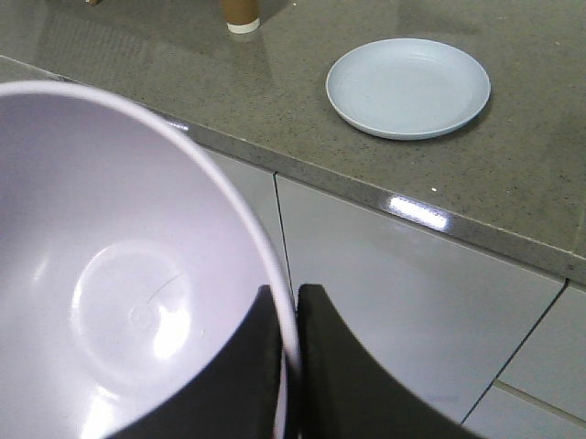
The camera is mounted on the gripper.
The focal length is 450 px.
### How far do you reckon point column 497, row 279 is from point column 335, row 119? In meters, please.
roughly 0.300 meters

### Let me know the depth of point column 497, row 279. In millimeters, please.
Maybe 567 millimeters.

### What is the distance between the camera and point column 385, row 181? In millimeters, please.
Looks like 559 millimeters.

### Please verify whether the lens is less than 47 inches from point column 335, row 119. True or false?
True

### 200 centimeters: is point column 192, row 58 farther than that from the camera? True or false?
False

